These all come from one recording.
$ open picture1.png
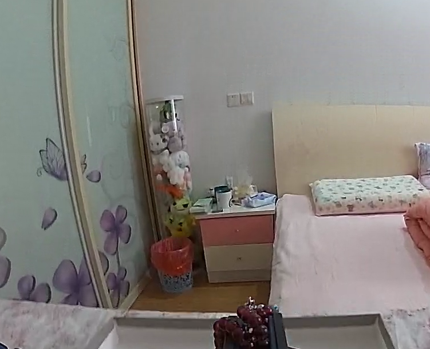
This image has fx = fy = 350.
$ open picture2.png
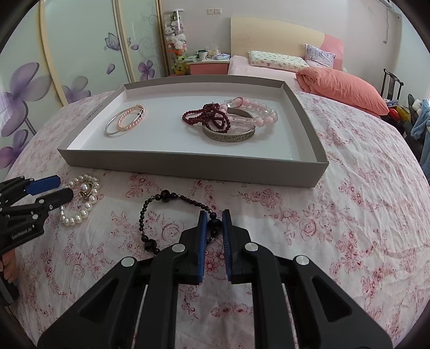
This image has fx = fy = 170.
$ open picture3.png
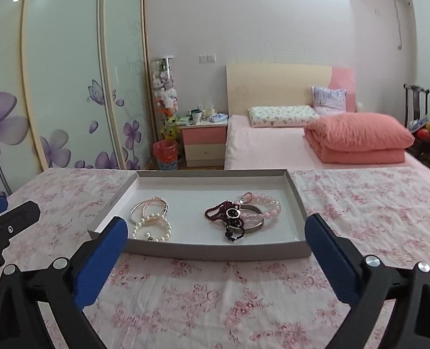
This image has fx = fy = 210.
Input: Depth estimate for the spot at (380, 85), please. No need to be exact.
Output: 1.9 m.
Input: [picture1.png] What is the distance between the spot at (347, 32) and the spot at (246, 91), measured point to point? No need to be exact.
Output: 0.8 m.
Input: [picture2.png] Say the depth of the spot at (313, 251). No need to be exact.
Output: 0.1 m.
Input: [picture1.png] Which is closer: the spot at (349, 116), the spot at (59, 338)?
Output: The spot at (59, 338).
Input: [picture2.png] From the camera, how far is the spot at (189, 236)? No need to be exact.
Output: 0.1 m.
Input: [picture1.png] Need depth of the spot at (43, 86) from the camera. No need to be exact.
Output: 1.5 m.
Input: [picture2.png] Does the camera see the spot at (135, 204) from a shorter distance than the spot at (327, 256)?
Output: No.
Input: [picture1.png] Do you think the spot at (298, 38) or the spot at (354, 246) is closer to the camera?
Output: The spot at (354, 246).
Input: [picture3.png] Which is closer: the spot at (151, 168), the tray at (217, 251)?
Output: The tray at (217, 251).
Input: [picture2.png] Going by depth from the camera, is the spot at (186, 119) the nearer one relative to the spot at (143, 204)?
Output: No.
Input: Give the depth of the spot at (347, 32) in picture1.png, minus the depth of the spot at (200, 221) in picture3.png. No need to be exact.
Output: 1.8 m.
